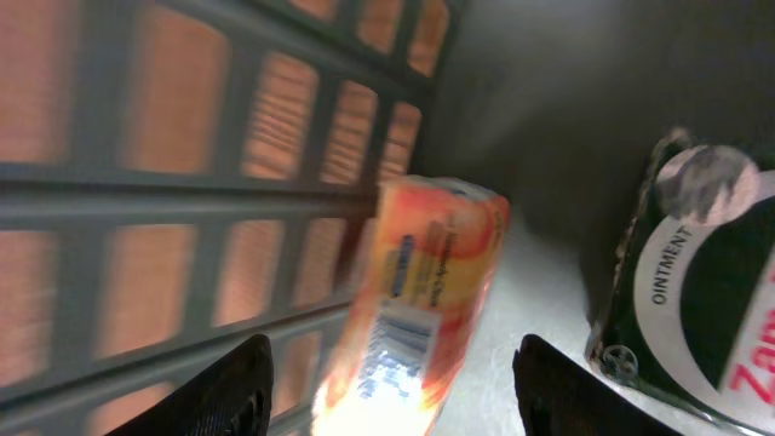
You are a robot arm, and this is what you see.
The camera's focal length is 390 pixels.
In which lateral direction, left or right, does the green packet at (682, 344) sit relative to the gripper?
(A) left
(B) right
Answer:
(B)
